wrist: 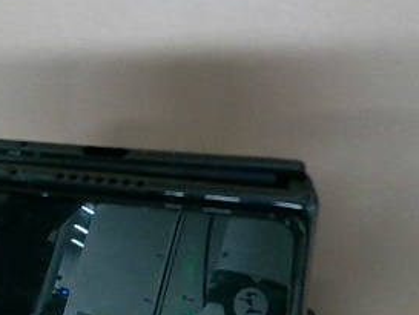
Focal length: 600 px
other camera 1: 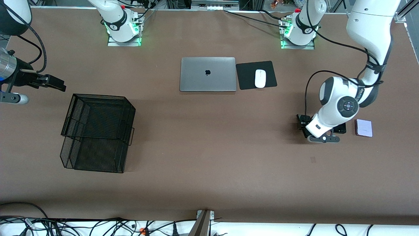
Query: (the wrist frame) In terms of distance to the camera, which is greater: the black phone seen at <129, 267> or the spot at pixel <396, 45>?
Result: spot at pixel <396, 45>
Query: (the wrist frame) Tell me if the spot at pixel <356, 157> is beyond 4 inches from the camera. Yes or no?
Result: Yes
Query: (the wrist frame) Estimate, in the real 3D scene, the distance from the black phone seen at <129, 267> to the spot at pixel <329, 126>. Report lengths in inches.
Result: 3.6
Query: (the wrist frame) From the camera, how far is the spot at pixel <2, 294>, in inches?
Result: 4.9
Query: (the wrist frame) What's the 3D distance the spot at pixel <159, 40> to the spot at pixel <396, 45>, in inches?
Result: 2.8
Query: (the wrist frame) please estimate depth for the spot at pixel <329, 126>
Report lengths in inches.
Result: 7.2
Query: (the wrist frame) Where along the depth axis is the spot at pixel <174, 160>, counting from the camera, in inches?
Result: 4.2
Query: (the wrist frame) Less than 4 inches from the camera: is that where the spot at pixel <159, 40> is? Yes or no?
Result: No
